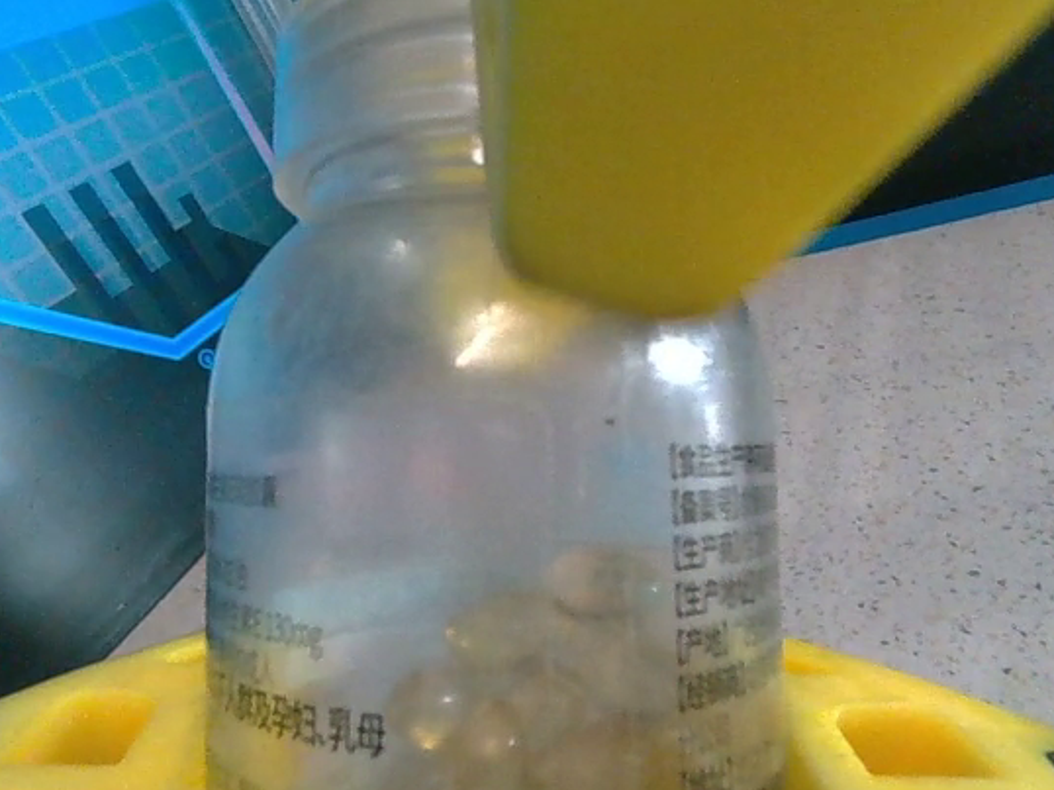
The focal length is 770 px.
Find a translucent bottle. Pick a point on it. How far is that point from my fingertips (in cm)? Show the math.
Where the fingertips would meet: pixel (498, 667), depth: about 9.3 cm
Translucent bottle: pixel (494, 573), depth: about 5.0 cm
Forward = object depth - fingertip depth = 5.0 - 9.3 = -4.3 cm
Right of the fingertips: about -0.1 cm
Down from the fingertips: about -2.2 cm
Distance = sqrt(forward^2 + right^2 + down^2) = sqrt((-4.3)^2 + (-0.1)^2 + (-2.2)^2) = 4.8 cm
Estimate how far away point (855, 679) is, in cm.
7.0
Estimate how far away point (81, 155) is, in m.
0.602
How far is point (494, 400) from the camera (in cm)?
5.2
